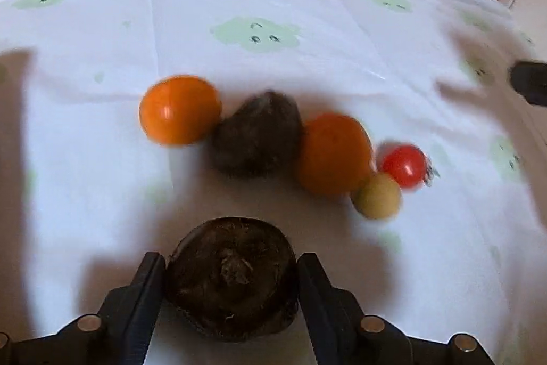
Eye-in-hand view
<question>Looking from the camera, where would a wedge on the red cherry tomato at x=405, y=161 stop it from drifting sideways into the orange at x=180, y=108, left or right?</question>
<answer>Left</answer>
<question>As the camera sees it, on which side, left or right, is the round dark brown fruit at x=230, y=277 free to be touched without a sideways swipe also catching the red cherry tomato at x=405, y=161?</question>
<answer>Left</answer>
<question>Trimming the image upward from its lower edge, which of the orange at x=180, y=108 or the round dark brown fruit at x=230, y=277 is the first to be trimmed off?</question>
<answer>The round dark brown fruit</answer>
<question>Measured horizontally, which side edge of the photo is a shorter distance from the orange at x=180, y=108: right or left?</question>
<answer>Left</answer>
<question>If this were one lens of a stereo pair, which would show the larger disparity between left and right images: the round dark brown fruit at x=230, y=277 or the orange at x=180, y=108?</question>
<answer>The round dark brown fruit</answer>
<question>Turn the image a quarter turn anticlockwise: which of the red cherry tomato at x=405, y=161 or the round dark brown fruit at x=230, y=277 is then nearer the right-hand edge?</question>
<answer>The round dark brown fruit</answer>
